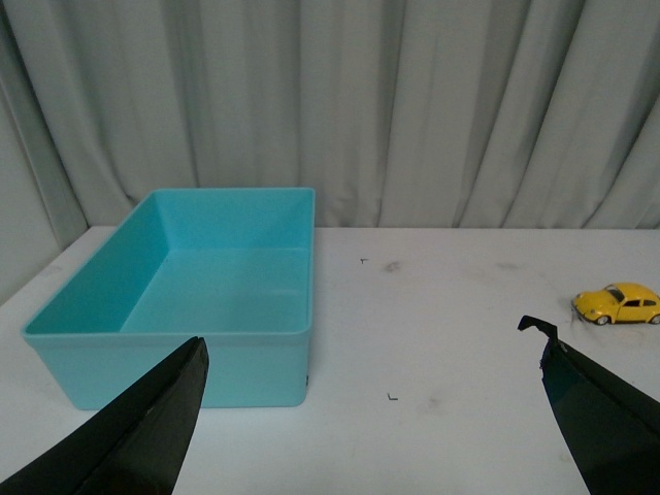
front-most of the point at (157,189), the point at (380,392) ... The point at (380,392)
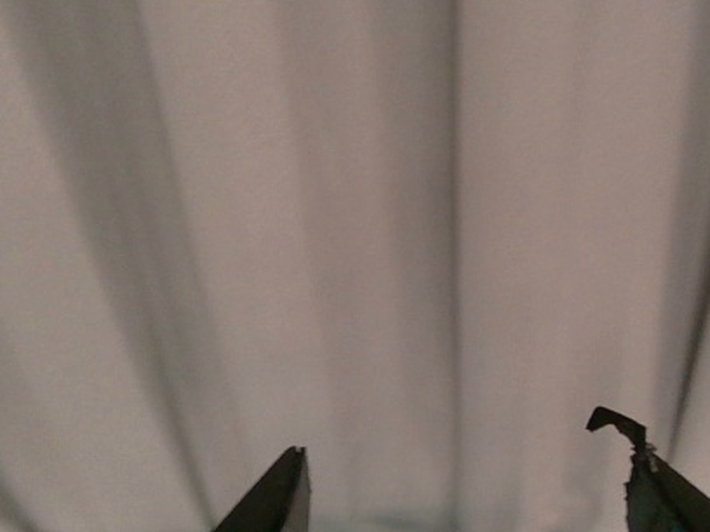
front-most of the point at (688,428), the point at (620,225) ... The point at (620,225)
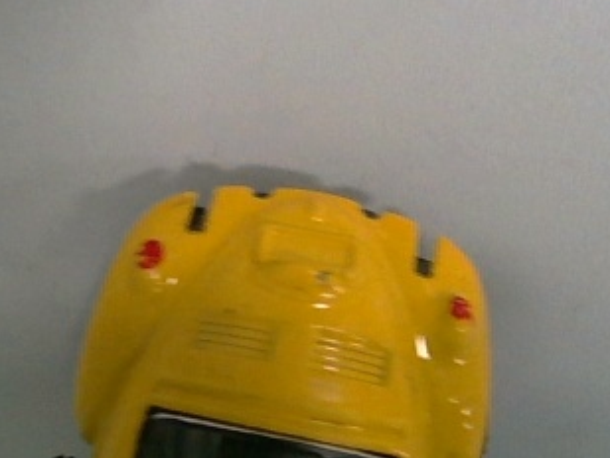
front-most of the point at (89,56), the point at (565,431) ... The point at (89,56)
